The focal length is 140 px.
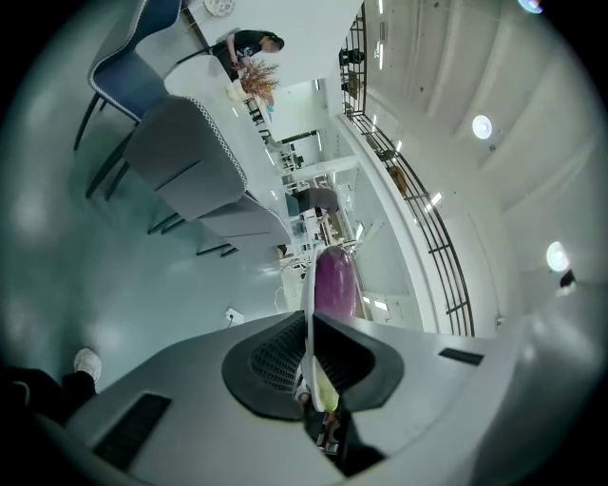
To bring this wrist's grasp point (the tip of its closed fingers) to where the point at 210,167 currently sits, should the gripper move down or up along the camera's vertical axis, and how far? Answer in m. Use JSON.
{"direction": "up", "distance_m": 0.259}

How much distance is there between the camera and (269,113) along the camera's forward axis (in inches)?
57.39

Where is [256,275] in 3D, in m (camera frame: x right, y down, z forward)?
(-0.702, 0.477, 1.925)

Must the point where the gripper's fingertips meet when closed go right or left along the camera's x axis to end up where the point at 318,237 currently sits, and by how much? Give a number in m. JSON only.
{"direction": "right", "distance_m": 0.287}

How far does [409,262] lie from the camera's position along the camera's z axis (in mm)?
2412

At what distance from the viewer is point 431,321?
1993 millimetres

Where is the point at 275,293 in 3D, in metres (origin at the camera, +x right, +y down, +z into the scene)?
(-0.534, 0.895, 2.357)

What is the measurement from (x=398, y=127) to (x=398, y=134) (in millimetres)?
285

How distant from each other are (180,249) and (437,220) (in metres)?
4.473

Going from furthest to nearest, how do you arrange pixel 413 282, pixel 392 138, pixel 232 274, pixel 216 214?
pixel 392 138
pixel 413 282
pixel 232 274
pixel 216 214

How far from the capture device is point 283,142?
7169 mm

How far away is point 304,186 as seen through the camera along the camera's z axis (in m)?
3.689

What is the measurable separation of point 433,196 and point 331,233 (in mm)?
4391

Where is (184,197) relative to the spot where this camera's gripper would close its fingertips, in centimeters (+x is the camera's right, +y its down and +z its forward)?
(-45.3, -21.5, 31.4)

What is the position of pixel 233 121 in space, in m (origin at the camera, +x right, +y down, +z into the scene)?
(-0.359, -0.597, 0.539)

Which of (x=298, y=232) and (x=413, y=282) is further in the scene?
(x=298, y=232)

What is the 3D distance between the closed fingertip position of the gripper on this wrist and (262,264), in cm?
224.9

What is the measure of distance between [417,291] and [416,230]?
3.978 feet

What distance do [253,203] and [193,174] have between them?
9.99 inches

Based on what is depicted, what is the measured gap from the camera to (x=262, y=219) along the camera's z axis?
2.037 feet

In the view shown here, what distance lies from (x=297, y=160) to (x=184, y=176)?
8.285 m

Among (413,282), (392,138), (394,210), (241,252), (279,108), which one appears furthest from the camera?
(392,138)

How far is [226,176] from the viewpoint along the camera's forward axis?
0.360m

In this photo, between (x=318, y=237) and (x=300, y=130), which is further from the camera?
(x=300, y=130)

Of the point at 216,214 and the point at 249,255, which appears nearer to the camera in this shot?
the point at 216,214

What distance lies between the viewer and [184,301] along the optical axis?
2.581ft

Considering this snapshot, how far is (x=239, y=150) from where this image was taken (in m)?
0.572
